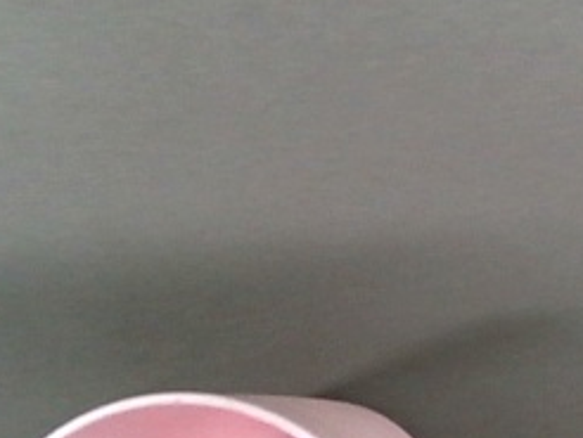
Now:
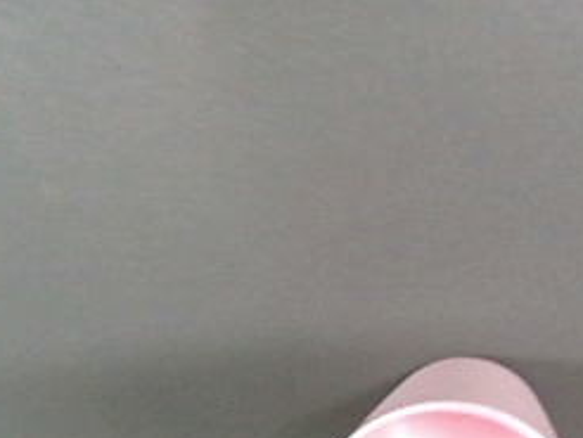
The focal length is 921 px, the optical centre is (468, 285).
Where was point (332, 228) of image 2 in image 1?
[207, 210]
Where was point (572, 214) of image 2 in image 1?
[568, 174]
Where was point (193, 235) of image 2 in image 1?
out of view
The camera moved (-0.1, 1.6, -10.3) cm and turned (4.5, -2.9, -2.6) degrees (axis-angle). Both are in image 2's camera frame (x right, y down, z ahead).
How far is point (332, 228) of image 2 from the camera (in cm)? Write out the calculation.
Match in image 1: (207, 210)
Lens distortion: small
With the camera's turn undone = (207, 210) rotated by (-4.5, 2.9, 2.6) degrees = (260, 272)
Parallax in x = 260 - 332 = -72 px
Pixels from centre = 260 - 468 = -208 px
Depth = (focal length * move right - pixels from centre * move ahead) / parallax = (921 * (-0.1) - (-208) * (-10.3)) / (-72) = (-92.1 - 2142.4) / (-72) = -2234.5 / (-72) = 31.0 cm
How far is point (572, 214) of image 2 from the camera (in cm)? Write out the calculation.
Match in image 1: (568, 174)
Lens distortion: small
With the camera's turn undone = (568, 174) rotated by (-4.5, 2.9, 2.6) degrees = (618, 252)
Parallax in x = 618 - 572 = 46 px
Pixels from centre = 618 - 468 = 150 px
Depth = (focal length * move right - pixels from centre * move ahead) / parallax = (921 * (-0.1) - 150 * (-10.3)) / 46 = (-92.1 - (-1545)) / 46 = 1452.9 / 46 = 31.6 cm
